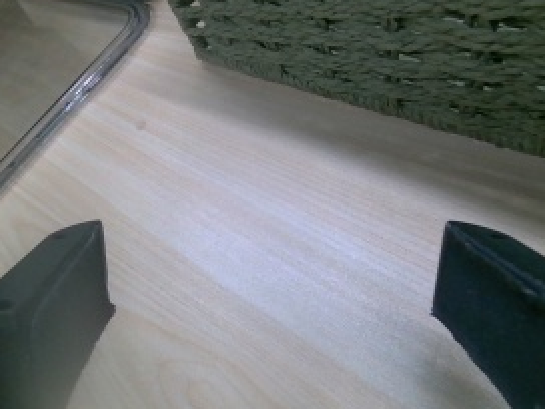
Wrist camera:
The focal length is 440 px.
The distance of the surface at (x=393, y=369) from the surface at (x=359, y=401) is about fourteen millimetres.
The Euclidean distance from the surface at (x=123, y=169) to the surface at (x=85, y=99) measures seventy-four millimetres.
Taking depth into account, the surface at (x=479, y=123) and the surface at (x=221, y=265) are one hundred two millimetres apart.
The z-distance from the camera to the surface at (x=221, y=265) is one hundred sixty-four millimetres.
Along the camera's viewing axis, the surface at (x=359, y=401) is one hundred twenty-six millimetres out.
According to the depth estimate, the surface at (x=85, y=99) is two hundred fifty-three millimetres from the camera.
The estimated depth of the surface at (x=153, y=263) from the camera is one hundred seventy-five millimetres.
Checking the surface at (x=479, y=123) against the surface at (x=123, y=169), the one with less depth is the surface at (x=479, y=123).
